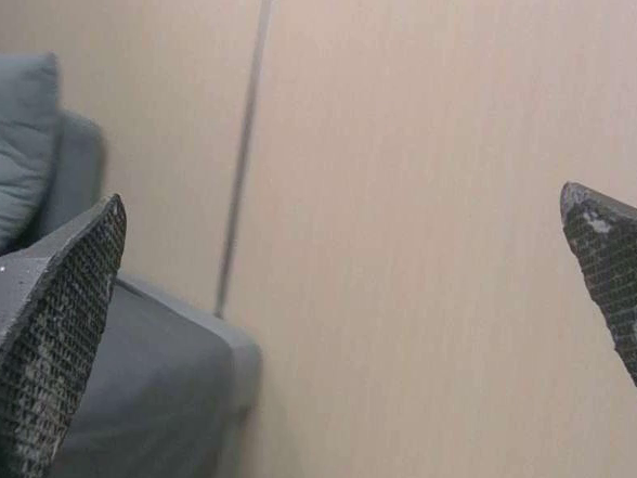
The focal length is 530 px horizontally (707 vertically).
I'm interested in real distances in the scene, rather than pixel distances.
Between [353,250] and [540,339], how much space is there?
1.129ft

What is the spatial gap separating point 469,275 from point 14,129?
39.99 inches

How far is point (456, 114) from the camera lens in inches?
36.82

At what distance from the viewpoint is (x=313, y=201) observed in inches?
41.83

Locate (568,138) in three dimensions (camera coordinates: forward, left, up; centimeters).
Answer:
(85.6, -40.1, 12.2)

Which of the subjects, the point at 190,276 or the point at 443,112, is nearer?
the point at 443,112

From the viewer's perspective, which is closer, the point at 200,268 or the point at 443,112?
the point at 443,112

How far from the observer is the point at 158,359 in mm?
861

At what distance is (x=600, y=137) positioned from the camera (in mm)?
835

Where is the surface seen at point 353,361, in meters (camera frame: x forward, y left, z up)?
(1.023, -0.066, -0.175)

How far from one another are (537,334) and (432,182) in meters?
0.257

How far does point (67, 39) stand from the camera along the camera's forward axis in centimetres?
139.6

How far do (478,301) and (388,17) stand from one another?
0.426m

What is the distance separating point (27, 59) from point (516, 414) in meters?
1.196

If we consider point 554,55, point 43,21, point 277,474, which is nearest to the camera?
point 554,55

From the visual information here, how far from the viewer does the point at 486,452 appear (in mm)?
917

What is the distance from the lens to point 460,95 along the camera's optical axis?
3.058 feet

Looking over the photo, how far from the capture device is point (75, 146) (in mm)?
1258

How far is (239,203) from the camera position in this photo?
1.141m

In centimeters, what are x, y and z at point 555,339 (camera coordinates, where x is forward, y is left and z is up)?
(86.8, -38.0, -12.1)

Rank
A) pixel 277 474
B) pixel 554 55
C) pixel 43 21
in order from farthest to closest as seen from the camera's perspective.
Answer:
pixel 43 21, pixel 277 474, pixel 554 55

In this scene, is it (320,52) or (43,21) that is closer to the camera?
(320,52)

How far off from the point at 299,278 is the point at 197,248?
0.266m
